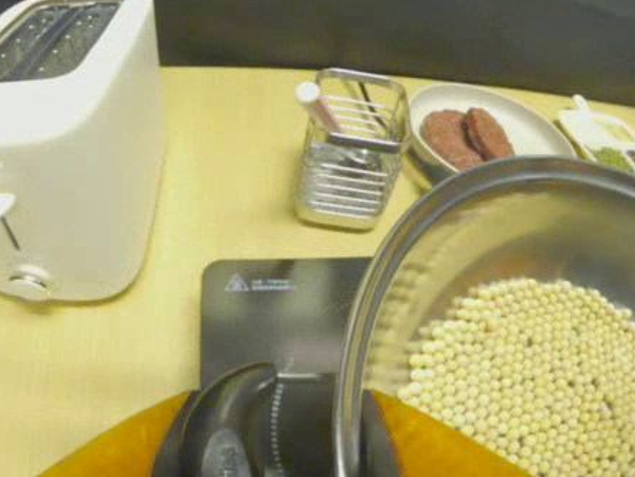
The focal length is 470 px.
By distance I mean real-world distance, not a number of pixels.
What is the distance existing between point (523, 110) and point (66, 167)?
559 millimetres

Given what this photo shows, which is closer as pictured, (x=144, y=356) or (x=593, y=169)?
(x=593, y=169)

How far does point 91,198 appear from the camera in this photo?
0.239m

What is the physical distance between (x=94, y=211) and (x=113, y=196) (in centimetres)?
1.8

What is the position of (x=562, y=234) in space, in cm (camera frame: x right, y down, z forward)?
(14.5, 0.1, 24.5)

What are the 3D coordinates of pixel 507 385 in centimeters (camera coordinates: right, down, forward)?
(9.5, 8.4, 20.5)

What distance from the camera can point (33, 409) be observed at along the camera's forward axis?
253 millimetres

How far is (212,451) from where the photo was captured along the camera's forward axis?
0.355 ft

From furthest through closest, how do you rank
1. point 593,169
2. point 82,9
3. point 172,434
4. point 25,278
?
point 82,9, point 25,278, point 593,169, point 172,434

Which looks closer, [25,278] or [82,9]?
[25,278]

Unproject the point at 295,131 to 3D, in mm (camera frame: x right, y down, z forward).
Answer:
(-23, -133, 496)

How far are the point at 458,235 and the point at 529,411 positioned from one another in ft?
0.352

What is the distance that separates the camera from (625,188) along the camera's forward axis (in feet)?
0.744

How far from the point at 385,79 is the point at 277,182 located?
150mm

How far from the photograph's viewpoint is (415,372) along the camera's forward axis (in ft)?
0.665

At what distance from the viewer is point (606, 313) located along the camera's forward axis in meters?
0.240

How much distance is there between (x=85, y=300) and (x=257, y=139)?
26.8 centimetres

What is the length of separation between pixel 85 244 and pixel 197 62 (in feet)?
1.323

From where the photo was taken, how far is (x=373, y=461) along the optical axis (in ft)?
0.345

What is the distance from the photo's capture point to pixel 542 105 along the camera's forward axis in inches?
24.53

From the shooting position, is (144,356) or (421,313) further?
(144,356)

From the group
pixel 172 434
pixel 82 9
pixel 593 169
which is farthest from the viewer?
pixel 82 9

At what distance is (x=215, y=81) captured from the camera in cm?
54.4
